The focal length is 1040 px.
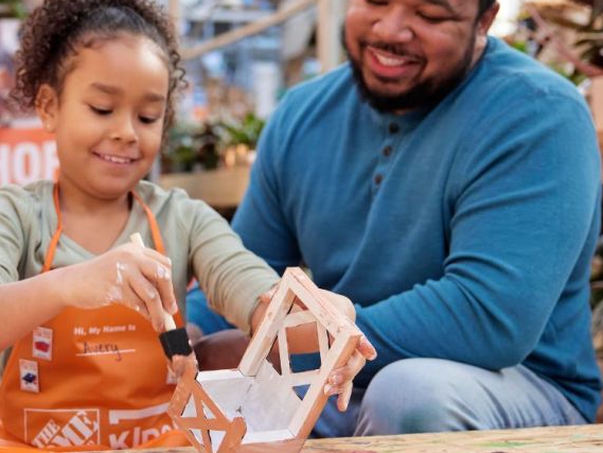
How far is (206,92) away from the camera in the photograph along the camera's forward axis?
9859 millimetres

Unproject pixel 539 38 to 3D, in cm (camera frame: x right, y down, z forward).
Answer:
(80, -63, 354)

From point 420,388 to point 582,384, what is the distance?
541 mm

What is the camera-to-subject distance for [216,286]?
1.77m

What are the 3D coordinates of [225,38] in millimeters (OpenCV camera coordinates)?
(-489, -1202, 6673)

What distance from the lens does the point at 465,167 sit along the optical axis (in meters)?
1.98

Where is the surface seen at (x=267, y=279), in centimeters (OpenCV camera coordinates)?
(-5, 9, 168)

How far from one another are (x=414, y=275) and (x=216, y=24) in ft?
32.2

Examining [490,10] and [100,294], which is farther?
[490,10]

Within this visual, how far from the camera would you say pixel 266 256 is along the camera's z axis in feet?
7.67

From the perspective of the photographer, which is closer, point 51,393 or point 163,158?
point 51,393

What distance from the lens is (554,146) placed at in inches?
77.1

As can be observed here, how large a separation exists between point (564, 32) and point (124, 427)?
4.01 metres

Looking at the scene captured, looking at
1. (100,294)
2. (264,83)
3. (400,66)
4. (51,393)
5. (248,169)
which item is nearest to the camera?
(100,294)

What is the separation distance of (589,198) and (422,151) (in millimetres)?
330

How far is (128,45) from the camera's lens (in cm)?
179

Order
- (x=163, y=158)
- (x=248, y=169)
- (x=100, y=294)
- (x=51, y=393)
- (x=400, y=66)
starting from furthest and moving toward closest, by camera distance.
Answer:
(x=163, y=158) > (x=248, y=169) > (x=400, y=66) > (x=51, y=393) > (x=100, y=294)

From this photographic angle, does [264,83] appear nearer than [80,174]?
No

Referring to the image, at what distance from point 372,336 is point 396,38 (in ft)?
1.98

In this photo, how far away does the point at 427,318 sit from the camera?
1825mm

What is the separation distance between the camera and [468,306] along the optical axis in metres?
1.82

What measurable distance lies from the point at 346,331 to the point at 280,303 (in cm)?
13

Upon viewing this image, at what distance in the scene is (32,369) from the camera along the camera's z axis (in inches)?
68.9
